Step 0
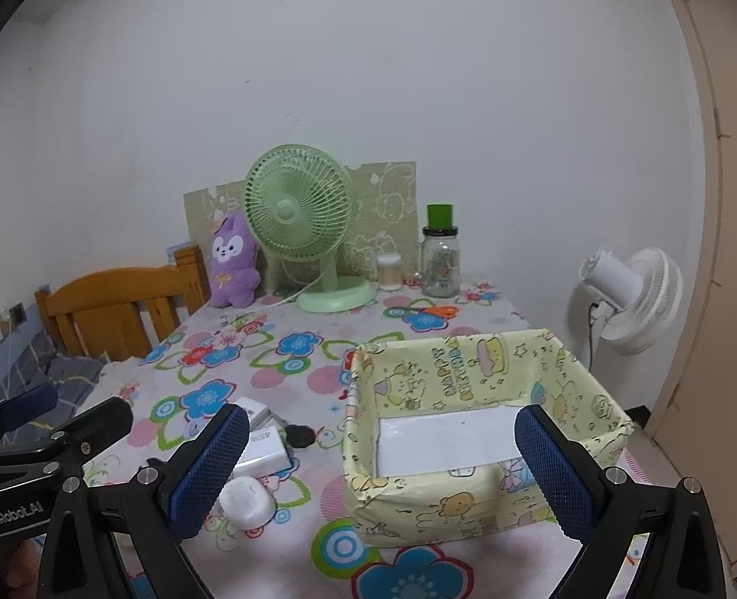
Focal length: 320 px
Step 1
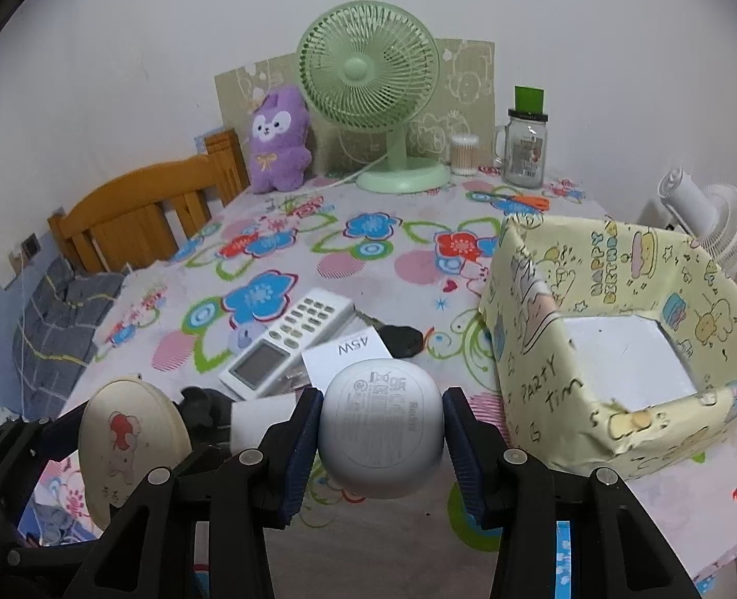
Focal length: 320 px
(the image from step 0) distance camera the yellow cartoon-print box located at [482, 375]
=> around 294 millimetres
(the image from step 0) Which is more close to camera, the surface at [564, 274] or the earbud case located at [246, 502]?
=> the earbud case located at [246, 502]
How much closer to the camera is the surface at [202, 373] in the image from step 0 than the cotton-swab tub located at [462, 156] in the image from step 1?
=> 99 millimetres
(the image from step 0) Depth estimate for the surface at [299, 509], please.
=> around 226 millimetres
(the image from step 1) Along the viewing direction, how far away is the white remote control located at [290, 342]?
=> around 236 millimetres
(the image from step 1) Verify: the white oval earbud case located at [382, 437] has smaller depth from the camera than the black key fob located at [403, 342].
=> yes
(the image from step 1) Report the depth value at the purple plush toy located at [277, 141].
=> around 535 millimetres
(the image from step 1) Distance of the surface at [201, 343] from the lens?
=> around 274 millimetres
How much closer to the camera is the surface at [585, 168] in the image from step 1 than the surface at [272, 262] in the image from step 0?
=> 210 millimetres
